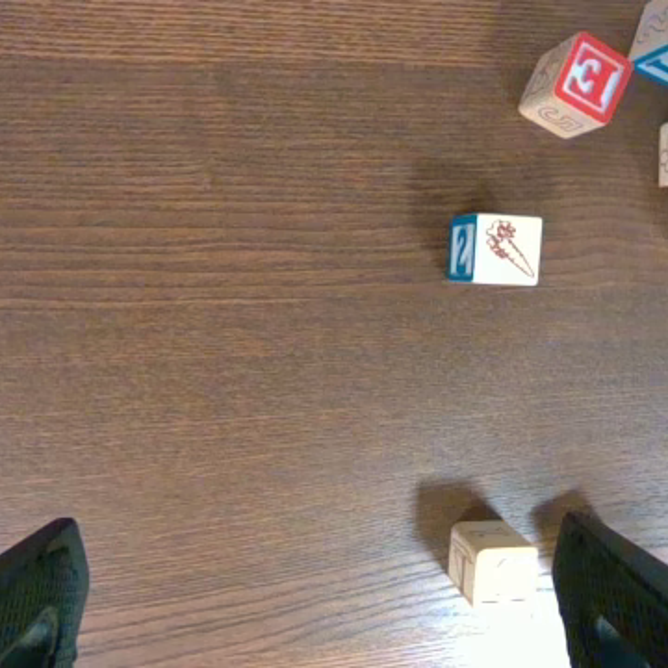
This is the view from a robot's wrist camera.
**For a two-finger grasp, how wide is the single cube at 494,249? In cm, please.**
That'd be about 4.0 centimeters.

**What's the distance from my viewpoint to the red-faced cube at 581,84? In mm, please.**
257 millimeters.

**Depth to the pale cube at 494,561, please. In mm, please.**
Maybe 276 millimeters.

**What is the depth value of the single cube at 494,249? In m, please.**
0.259 meters from the camera.

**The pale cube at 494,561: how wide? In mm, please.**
Probably around 44 millimeters.

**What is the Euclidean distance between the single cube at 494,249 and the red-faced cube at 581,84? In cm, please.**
The distance is about 8.0 centimeters.

